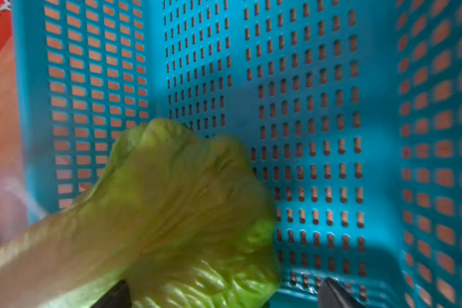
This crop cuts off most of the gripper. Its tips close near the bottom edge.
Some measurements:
<question>What's the horizontal offset of the teal basket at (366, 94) from the tool tip in this view? Tell me briefly.</question>
<answer>90 millimeters right, roughly.</answer>
<question>how much further forward from the gripper tips to the cabbage
Tell me briefly.</question>
<answer>Approximately 28 millimeters.</answer>
<question>How much more must the gripper move forward for its fingers to be level with the teal basket? Tell me briefly.</question>
<answer>Around 78 millimeters to go.</answer>
<question>Operator question: how far should I jog the arm left/right and up/down to center on the cabbage? Tell me briefly.</question>
<answer>Slide 32 millimeters left and 12 millimeters up.</answer>
<question>Should the arm shift up or down, in the image from its camera, to be aimed at the teal basket? Tell me briefly.</question>
<answer>Up, as the camera sees it.</answer>
